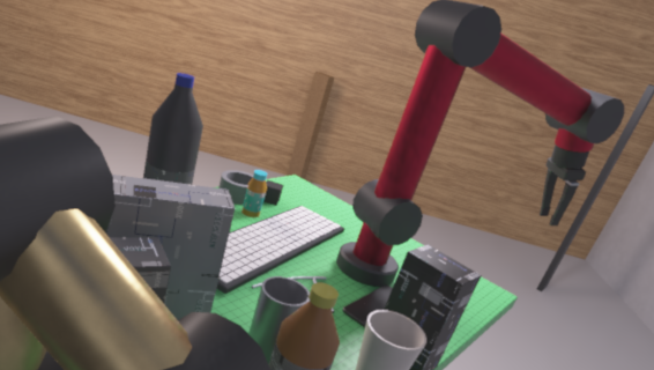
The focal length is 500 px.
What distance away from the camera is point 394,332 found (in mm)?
717

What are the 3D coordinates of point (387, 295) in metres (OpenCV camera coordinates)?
(0.114, 0.211, 0.952)

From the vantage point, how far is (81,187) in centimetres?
33.5

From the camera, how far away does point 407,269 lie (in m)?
0.754

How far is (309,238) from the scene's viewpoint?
105.9 cm

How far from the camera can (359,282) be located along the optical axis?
0.980 m

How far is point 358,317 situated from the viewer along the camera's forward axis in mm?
852

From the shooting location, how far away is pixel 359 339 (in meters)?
0.809

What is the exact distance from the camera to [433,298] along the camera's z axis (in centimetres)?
72.9

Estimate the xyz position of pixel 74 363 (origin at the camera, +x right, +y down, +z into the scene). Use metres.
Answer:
(-0.169, 0.120, 0.310)

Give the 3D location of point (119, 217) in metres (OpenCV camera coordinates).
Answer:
(-0.255, 0.041, 0.585)

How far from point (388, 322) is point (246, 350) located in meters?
0.373

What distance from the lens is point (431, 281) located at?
2.394ft
